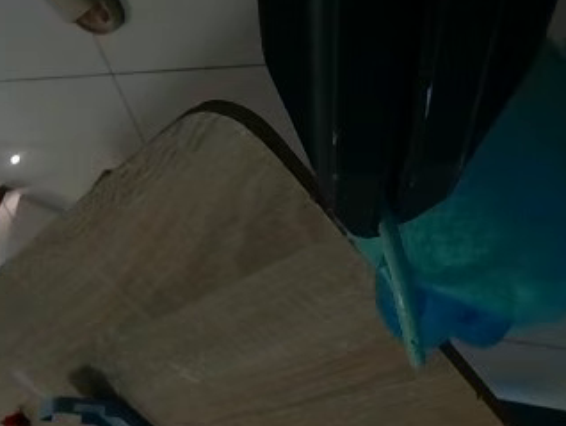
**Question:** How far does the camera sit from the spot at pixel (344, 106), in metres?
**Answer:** 0.076 m.

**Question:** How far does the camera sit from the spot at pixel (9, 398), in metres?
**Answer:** 0.618 m.

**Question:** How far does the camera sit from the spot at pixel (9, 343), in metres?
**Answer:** 0.537 m.

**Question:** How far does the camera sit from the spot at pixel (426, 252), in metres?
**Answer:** 0.139 m.

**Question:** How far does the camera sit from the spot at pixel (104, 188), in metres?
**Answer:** 0.351 m.

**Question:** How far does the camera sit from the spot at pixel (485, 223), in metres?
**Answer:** 0.137 m.

